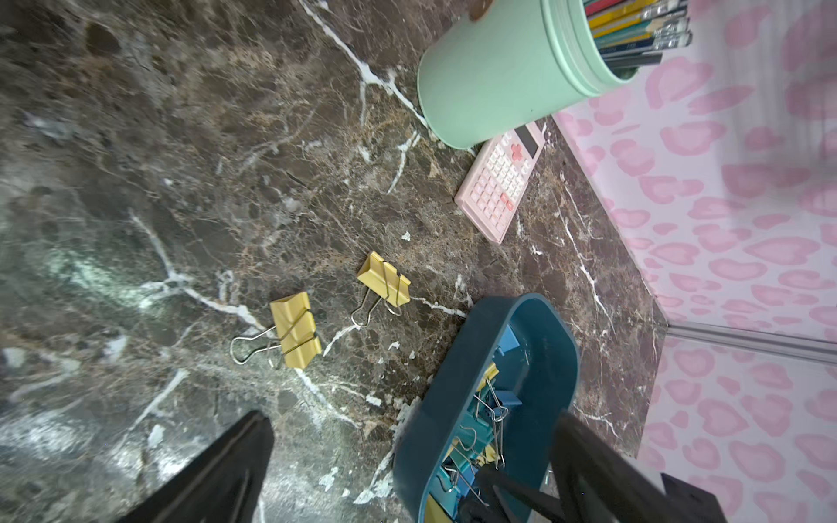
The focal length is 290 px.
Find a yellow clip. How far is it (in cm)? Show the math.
Pixel: (289, 309)
Opposite edges: (287, 297), (306, 366)
Span in pixels = √((306 − 287)² + (366 − 297)²) = 72 px
Real span ≈ 5.2 cm
Distance from the camera = focal length × real span / span in pixels = 290 × 5.2 / 72 = 20.9 cm
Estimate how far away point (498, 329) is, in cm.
27.4
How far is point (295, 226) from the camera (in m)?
0.23
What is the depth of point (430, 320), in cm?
31.1
